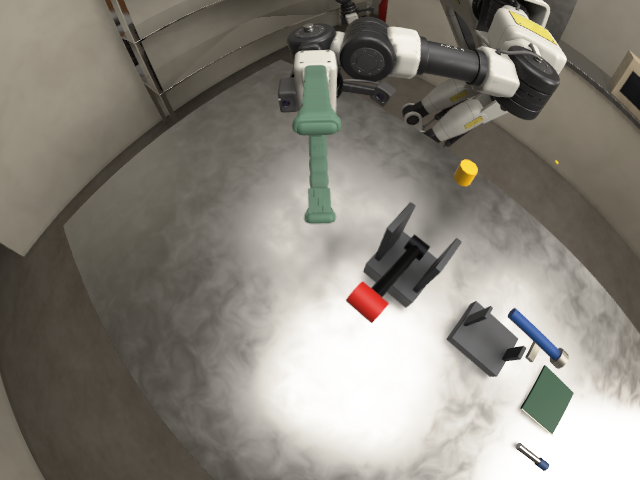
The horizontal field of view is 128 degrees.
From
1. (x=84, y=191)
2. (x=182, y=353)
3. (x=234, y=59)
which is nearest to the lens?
(x=182, y=353)

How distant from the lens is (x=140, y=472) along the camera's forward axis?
1.001 meters

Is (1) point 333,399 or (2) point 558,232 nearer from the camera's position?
(1) point 333,399

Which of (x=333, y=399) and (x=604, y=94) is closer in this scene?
(x=333, y=399)

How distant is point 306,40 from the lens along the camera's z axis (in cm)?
32.5

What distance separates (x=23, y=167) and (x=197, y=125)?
185.2 cm

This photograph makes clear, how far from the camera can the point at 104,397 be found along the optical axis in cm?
117.9

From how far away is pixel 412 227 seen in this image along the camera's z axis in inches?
25.27

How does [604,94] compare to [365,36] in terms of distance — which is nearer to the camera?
[365,36]

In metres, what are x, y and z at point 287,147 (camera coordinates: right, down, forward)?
(-0.089, -0.253, 0.753)

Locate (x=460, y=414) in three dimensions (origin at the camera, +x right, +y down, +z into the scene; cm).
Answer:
(28.7, 35.6, 46.1)

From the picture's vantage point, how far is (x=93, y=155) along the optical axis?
175.5cm

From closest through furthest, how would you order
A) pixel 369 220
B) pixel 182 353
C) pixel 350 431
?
pixel 350 431 < pixel 182 353 < pixel 369 220

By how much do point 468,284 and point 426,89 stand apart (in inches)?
87.80

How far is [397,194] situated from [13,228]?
2.785 meters

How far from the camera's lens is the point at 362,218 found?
654 millimetres

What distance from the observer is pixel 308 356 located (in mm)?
528

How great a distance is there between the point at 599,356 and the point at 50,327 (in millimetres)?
2841

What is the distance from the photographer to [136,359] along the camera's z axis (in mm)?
518

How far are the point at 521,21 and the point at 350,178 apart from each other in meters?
0.569

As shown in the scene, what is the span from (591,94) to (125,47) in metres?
3.235

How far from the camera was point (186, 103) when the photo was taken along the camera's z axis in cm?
217.8

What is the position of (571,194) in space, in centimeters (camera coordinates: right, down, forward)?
(207.7, -37.6, 170.8)
